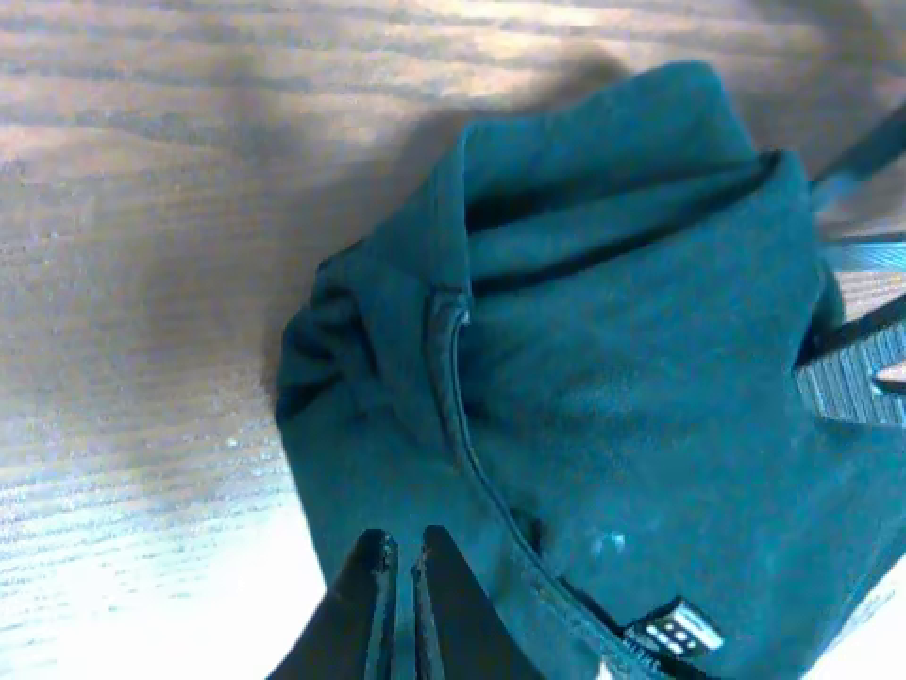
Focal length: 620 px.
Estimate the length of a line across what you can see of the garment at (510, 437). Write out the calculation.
True size: about 13.1 cm
Edge pixels: (303, 501), (801, 348)
Size in pixels = sqrt((801 - 303)^2 + (501 - 348)^2) = 521 px
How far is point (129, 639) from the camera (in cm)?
16.5
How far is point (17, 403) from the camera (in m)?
0.166
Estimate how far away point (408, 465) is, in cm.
14.3
